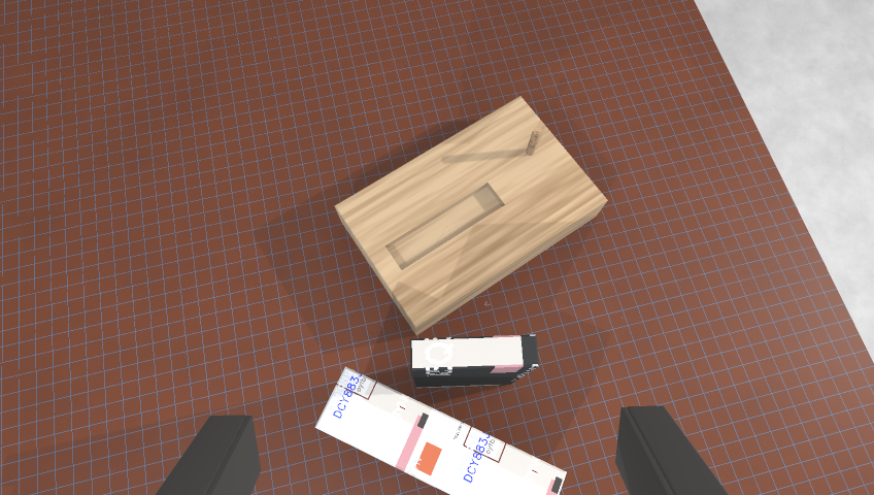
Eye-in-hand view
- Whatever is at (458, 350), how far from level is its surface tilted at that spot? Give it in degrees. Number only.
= 0
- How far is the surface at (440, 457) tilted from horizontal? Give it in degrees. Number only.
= 0
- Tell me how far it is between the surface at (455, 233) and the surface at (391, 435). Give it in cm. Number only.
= 12
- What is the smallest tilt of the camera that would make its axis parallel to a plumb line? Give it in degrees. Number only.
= 19
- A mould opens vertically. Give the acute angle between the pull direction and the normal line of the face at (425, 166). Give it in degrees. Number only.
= 0
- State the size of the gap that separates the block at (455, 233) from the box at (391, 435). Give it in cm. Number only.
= 3
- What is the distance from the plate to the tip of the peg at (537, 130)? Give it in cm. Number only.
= 2
